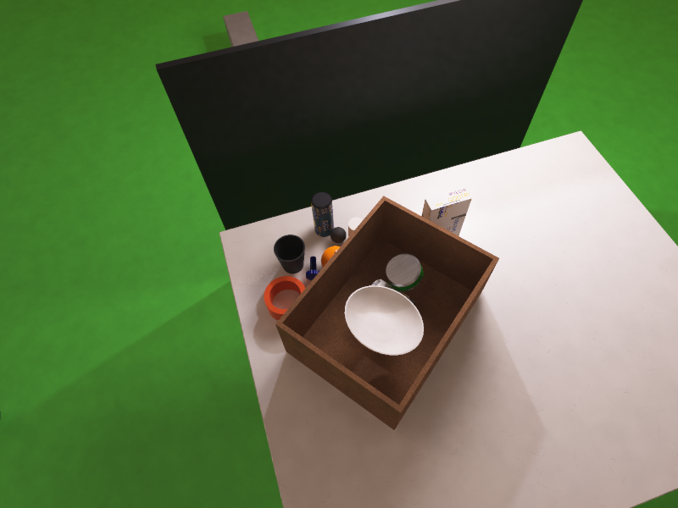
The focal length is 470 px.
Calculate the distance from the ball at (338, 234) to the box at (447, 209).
approx. 0.29 meters
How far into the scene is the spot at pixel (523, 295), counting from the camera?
approx. 1.15 meters
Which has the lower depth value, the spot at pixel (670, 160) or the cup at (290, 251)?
the cup at (290, 251)
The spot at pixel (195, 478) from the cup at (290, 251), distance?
approx. 0.88 meters
